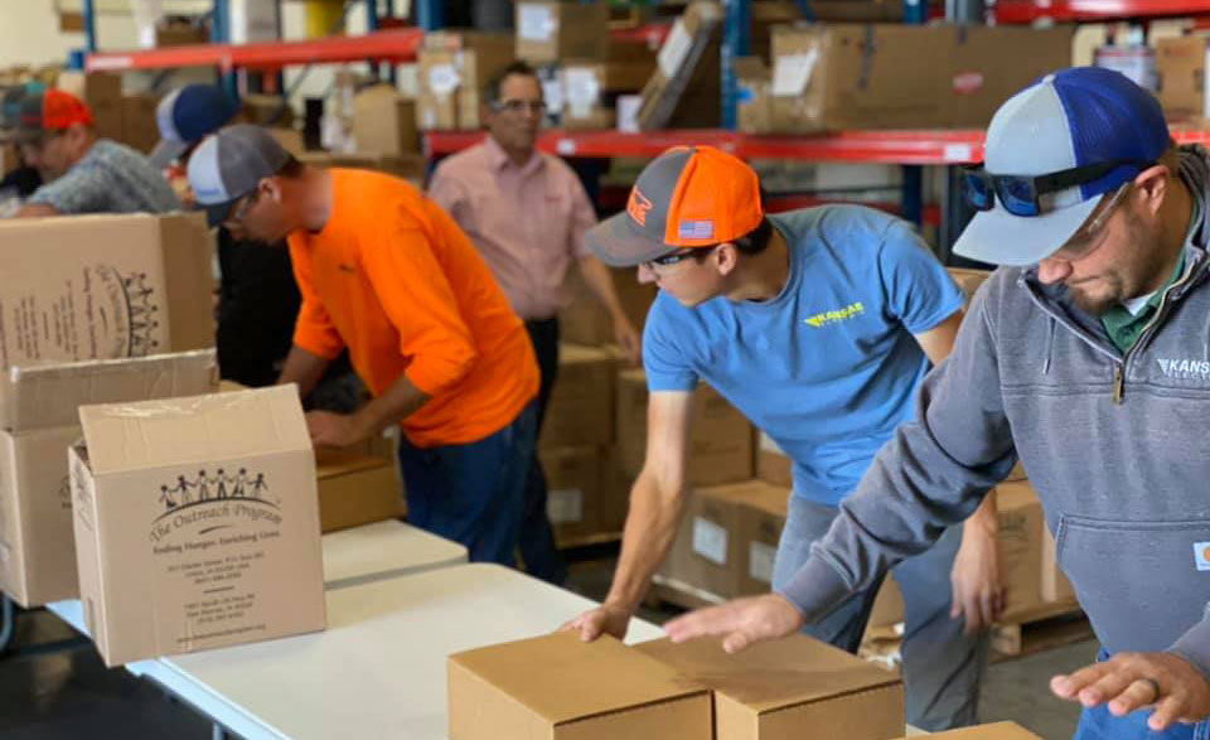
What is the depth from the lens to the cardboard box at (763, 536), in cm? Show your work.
Edges: (770, 484), (745, 591)
Actual size across the view ≈ 31.0 cm
Apparent size = √((770 − 745)² + (591 − 484)²) = 110 px
Focal length ≈ 1600 px
Distance from the camera = focal length × actual size ÷ apparent size = 1600 × 31.0 ÷ 110 = 450.9 cm
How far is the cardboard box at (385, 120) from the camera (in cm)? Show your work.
Edges: (384, 83), (384, 158)
Actual size across the view ≈ 30.0 cm
Apparent size = 158 − 83 = 75 px
Distance from the camera = focal length × actual size ÷ apparent size = 1600 × 30.0 ÷ 75 = 640.0 cm
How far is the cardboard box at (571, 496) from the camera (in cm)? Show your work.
Edges: (568, 447), (580, 541)
Actual size across the view ≈ 30.9 cm
Apparent size = √((580 − 568)² + (541 − 447)²) = 95 px
Distance from the camera = focal length × actual size ÷ apparent size = 1600 × 30.9 ÷ 95 = 520.4 cm
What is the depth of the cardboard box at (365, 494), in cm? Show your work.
Edges: (317, 494), (402, 494)
Actual size across the view ≈ 16.7 cm
Apparent size = 402 − 317 = 85 px
Distance from the camera = focal length × actual size ÷ apparent size = 1600 × 16.7 ÷ 85 = 314.4 cm
